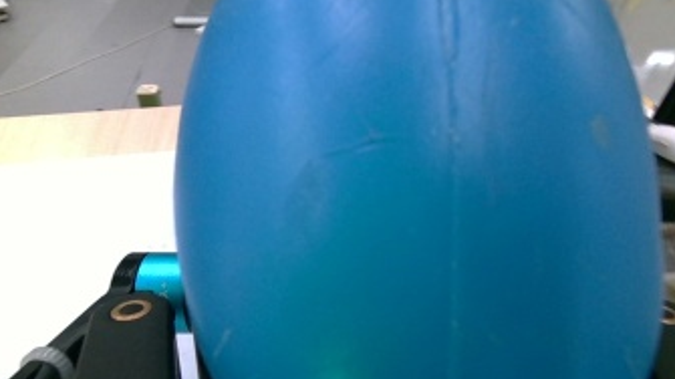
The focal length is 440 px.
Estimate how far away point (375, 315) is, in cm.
5.1
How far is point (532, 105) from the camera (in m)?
0.050
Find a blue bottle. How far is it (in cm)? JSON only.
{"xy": [418, 220], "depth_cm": 4.9}
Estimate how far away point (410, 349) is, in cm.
5.1
